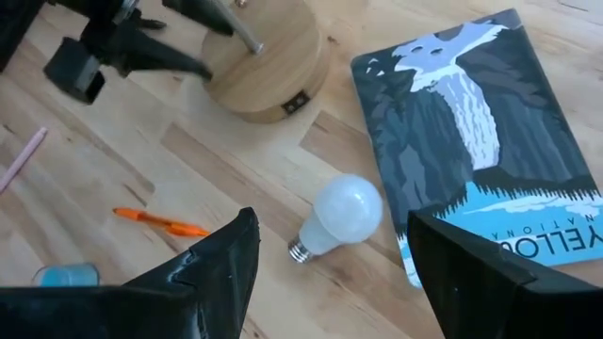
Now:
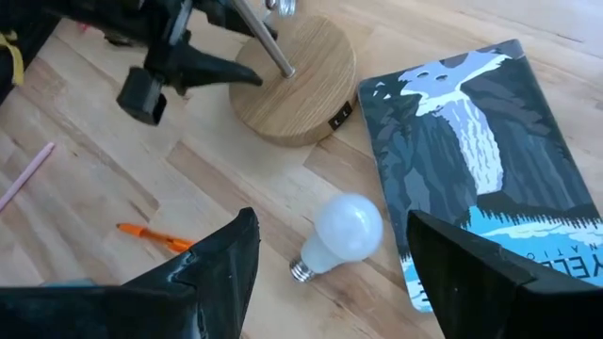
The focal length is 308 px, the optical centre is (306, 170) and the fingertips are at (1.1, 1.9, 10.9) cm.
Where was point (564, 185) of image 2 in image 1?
[561, 158]
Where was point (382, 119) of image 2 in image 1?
[376, 96]
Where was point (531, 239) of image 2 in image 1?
[528, 213]
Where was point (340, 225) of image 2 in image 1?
[339, 209]
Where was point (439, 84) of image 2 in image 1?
[434, 58]
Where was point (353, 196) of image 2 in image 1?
[352, 178]
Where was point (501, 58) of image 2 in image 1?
[498, 29]
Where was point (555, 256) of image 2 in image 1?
[551, 229]
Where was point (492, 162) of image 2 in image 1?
[488, 136]
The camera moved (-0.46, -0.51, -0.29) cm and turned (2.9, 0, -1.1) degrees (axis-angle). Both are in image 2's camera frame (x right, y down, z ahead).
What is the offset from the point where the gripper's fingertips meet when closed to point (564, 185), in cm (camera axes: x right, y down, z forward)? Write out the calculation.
Match in image 1: (561, 158)
Lens distortion: small
With the camera's turn undone = (561, 158) rotated by (-2.9, 0, 1.1) degrees = (561, 178)
Parallax in y = 178 − 185 = -7 px, too small to triangulate
Estimated depth ≈ 23.5 cm
Right of the camera ≈ 20.0 cm
Down from the camera ≈ 1.2 cm
From the fingertips = (right, down, depth) − fingertips = (20.0, 1.2, 23.5) − (1.1, 1.9, 10.9) = (18.9, -0.7, 12.6) cm
Between the fingers? no
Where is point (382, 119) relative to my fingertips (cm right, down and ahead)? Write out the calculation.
Match in image 1: (376, 96)
Lens distortion: small
With the camera's turn undone = (376, 96) rotated by (-2.9, 0, 1.1) degrees = (376, 114)
Parallax in x = 376 − 382 = -6 px, too small to triangulate
Estimated depth ≈ 28.1 cm
Right of the camera = (x − centre x) × depth ÷ focal length = (382 − 306) × 28.1 ÷ 308 = 6.9 cm
Down from the camera = (y − centre y) × depth ÷ focal length = (119 − 170) × 28.1 ÷ 308 = -4.7 cm
From the fingertips = (right, down, depth) − fingertips = (6.9, -4.7, 28.1) − (1.1, 1.9, 10.9) = (5.8, -6.6, 17.2) cm
Between the fingers? no
